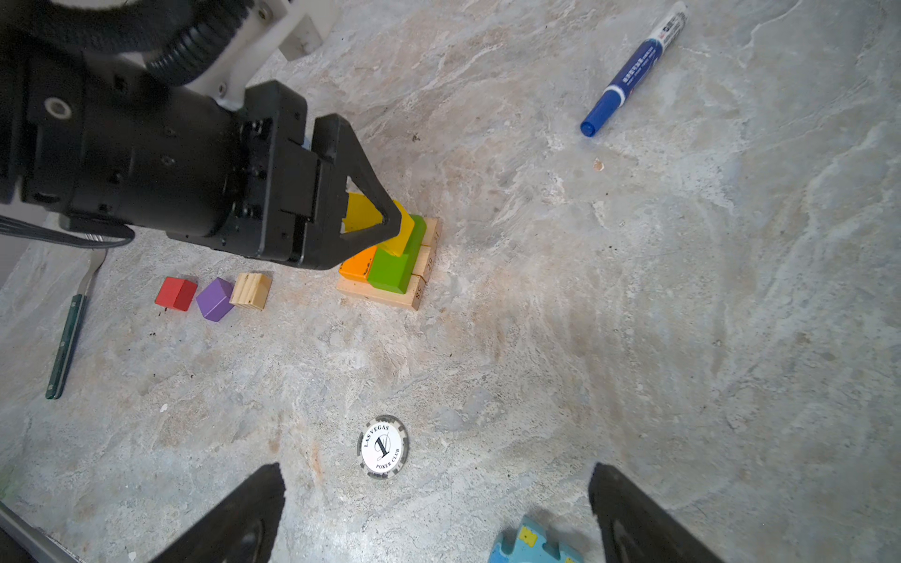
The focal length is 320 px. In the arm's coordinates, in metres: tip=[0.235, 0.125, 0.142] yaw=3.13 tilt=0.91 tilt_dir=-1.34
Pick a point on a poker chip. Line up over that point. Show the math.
Poker chip: at (383, 446)
Where the gripper would land: (487, 463)
Offset right in the image: about -0.074 m
Offset up in the image: about 0.010 m
Image right, in the arm's axes = (cos(yaw), sin(yaw)) = (cos(3.13), sin(3.13)) = (-1.000, 0.012)
Image up, in the arm's axes = (-sin(yaw), cos(yaw)) = (-0.012, -1.000)
Move = offset right * image right + offset up * image up = -0.074 * (-1.000, 0.012) + 0.010 * (-0.012, -1.000) = (0.074, -0.011) m
Goal = tip + move = (0.235, 0.125) + (0.074, -0.011) = (0.309, 0.114) m
Length of the move = sqrt(0.074^2 + (-0.011)^2) = 0.075 m
Lined up before moving (within 0.02 m)? 0.075 >= 0.02, so no
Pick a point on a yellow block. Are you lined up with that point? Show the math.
Yellow block: at (405, 233)
Where the gripper would land: (487, 463)
Offset right in the image: about -0.043 m
Offset up in the image: about 0.144 m
Image right, in the arm's axes = (cos(yaw), sin(yaw)) = (cos(3.13), sin(3.13)) = (-1.000, 0.012)
Image up, in the arm's axes = (-sin(yaw), cos(yaw)) = (-0.012, -1.000)
Move = offset right * image right + offset up * image up = -0.043 * (-1.000, 0.012) + 0.144 * (-0.012, -1.000) = (0.041, -0.145) m
Goal = tip + move = (0.235, 0.125) + (0.041, -0.145) = (0.276, -0.020) m
Length of the move = sqrt(0.041^2 + (-0.145)^2) = 0.151 m
Lined up (within 0.02 m)? 0.151 >= 0.02, so no
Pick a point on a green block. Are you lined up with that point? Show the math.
Green block: at (390, 272)
Where the gripper would land: (487, 463)
Offset right in the image: about -0.062 m
Offset up in the image: about 0.127 m
Image right, in the arm's axes = (cos(yaw), sin(yaw)) = (cos(3.13), sin(3.13)) = (-1.000, 0.012)
Image up, in the arm's axes = (-sin(yaw), cos(yaw)) = (-0.012, -1.000)
Move = offset right * image right + offset up * image up = -0.062 * (-1.000, 0.012) + 0.127 * (-0.012, -1.000) = (0.060, -0.128) m
Goal = tip + move = (0.235, 0.125) + (0.060, -0.128) = (0.295, -0.003) m
Length of the move = sqrt(0.060^2 + (-0.128)^2) = 0.141 m
Lined up (within 0.02 m)? 0.141 >= 0.02, so no
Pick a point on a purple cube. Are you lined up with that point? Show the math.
Purple cube: at (215, 298)
Where the gripper would land: (487, 463)
Offset right in the image: about -0.254 m
Offset up in the image: about 0.137 m
Image right, in the arm's axes = (cos(yaw), sin(yaw)) = (cos(3.13), sin(3.13)) = (-1.000, 0.012)
Image up, in the arm's axes = (-sin(yaw), cos(yaw)) = (-0.012, -1.000)
Move = offset right * image right + offset up * image up = -0.254 * (-1.000, 0.012) + 0.137 * (-0.012, -1.000) = (0.252, -0.140) m
Goal = tip + move = (0.235, 0.125) + (0.252, -0.140) = (0.487, -0.015) m
Length of the move = sqrt(0.252^2 + (-0.140)^2) = 0.288 m
Lined up (within 0.02 m)? 0.288 >= 0.02, so no
